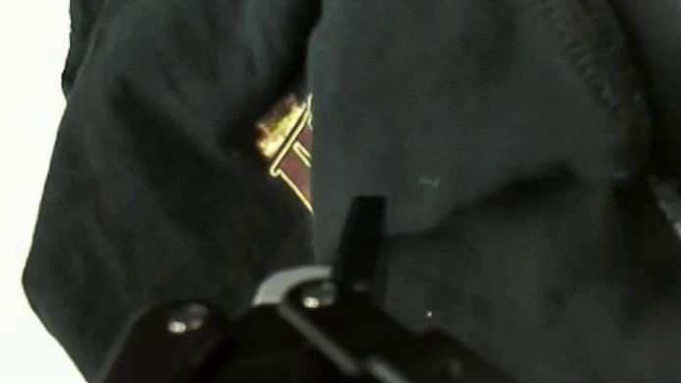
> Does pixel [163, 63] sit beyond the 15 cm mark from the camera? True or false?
true
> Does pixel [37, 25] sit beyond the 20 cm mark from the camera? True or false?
true
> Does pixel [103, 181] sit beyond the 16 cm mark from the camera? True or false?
true
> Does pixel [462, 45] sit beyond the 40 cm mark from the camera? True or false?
false
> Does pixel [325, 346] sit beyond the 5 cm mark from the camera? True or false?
true
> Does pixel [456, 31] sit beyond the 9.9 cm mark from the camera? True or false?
true
